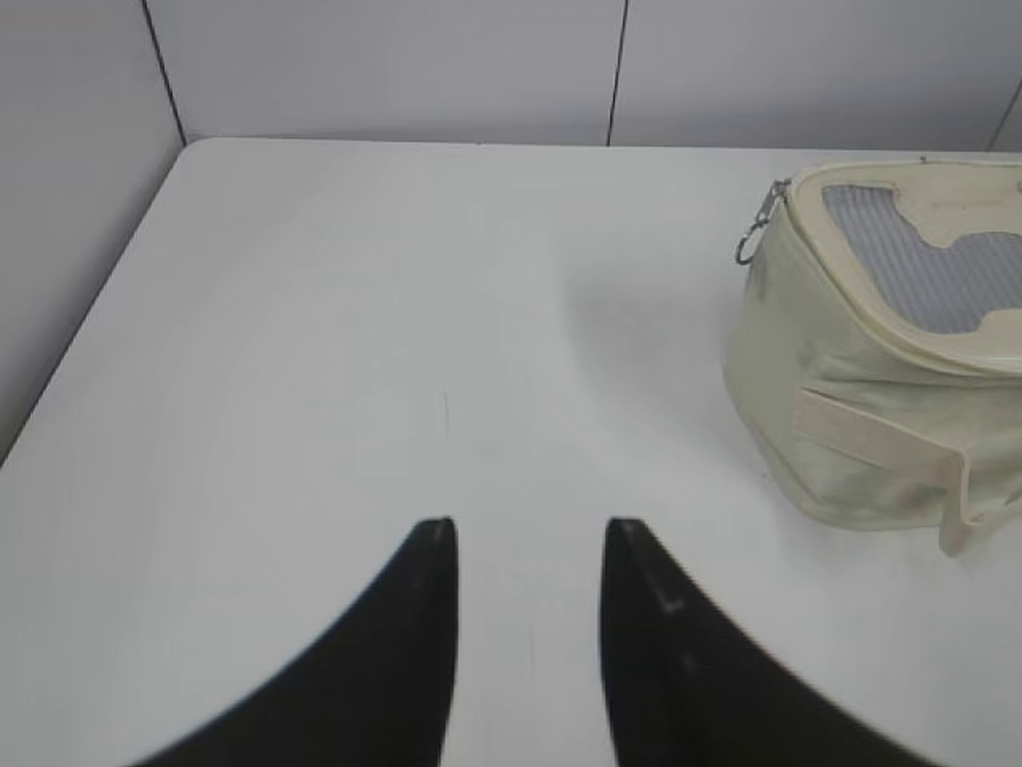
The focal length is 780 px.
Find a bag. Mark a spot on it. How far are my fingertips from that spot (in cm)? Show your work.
Where the fingertips would meet: pixel (529, 573), depth ~ 12.0 cm
Bag: pixel (874, 363), depth ~ 29.4 cm
Forward = object depth - fingertip depth = 29.4 - 12.0 = 17.4 cm
Right of the fingertips ~ 13.1 cm
Down from the fingertips ~ -3.2 cm
Total distance = sqrt(forward**2 + right**2 + down**2) = sqrt(17.4**2 + 13.1**2 + (-3.2)**2) = 22.0 cm
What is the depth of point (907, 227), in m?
0.331
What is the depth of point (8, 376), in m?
0.423
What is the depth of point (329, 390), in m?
0.429
